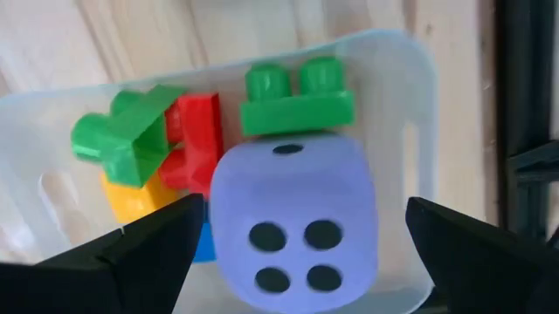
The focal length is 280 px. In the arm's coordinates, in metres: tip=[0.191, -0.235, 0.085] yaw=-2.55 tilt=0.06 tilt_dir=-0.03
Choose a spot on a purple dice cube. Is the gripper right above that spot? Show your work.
Purple dice cube: at (296, 221)
Going straight down, the gripper lands at: (306, 193)
Gap right in the image ~ -0.004 m
Gap up in the image ~ -0.012 m
Image right, in the arm's axes = (cos(yaw), sin(yaw)) = (cos(-2.55), sin(-2.55)) = (-0.830, -0.558)
Image up, in the arm's axes = (-sin(yaw), cos(yaw)) = (0.558, -0.830)
Move = gap right * image right + gap up * image up = -0.004 * (-0.830, -0.558) + (-0.012) * (0.558, -0.830) = (-0.003, 0.012) m
Goal = tip + move = (0.191, -0.235) + (-0.003, 0.012) = (0.188, -0.223) m
Distance to move = sqrt((-0.003)**2 + 0.012**2) = 0.012 m
Lined up (within 0.02 m)? 0.012 < 0.02, so yes
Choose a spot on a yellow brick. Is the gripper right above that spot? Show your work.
Yellow brick: at (132, 196)
Going straight down, the gripper lands at: (306, 193)
Gap right in the image ~ -0.105 m
Gap up in the image ~ -0.025 m
Image right, in the arm's axes = (cos(yaw), sin(yaw)) = (cos(-2.55), sin(-2.55)) = (-0.830, -0.558)
Image up, in the arm's axes = (-sin(yaw), cos(yaw)) = (0.558, -0.830)
Move = gap right * image right + gap up * image up = -0.105 * (-0.830, -0.558) + (-0.025) * (0.558, -0.830) = (0.073, 0.079) m
Goal = tip + move = (0.191, -0.235) + (0.073, 0.079) = (0.264, -0.156) m
Distance to move = sqrt(0.073**2 + 0.079**2) = 0.108 m
Lined up (within 0.02 m)? 0.108 >= 0.02, so no
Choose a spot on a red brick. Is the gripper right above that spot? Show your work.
Red brick: at (196, 140)
Going straight down, the gripper lands at: (306, 193)
Gap right in the image ~ -0.062 m
Gap up in the image ~ 0.010 m
Image right, in the arm's axes = (cos(yaw), sin(yaw)) = (cos(-2.55), sin(-2.55)) = (-0.830, -0.558)
Image up, in the arm's axes = (-sin(yaw), cos(yaw)) = (0.558, -0.830)
Move = gap right * image right + gap up * image up = -0.062 * (-0.830, -0.558) + 0.010 * (0.558, -0.830) = (0.057, 0.026) m
Goal = tip + move = (0.191, -0.235) + (0.057, 0.026) = (0.248, -0.209) m
Distance to move = sqrt(0.057**2 + 0.026**2) = 0.063 m
Lined up (within 0.02 m)? 0.063 >= 0.02, so no
